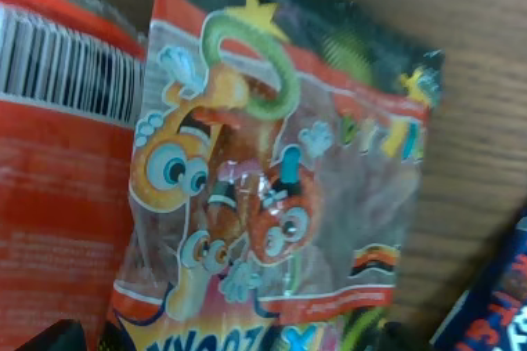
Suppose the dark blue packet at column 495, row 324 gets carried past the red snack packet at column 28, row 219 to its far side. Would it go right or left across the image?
left
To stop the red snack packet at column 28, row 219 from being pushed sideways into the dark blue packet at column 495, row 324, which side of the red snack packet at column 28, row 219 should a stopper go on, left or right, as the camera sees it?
right
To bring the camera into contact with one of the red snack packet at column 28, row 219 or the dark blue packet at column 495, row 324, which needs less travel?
the red snack packet
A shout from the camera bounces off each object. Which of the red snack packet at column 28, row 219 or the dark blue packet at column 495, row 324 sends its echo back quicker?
the red snack packet
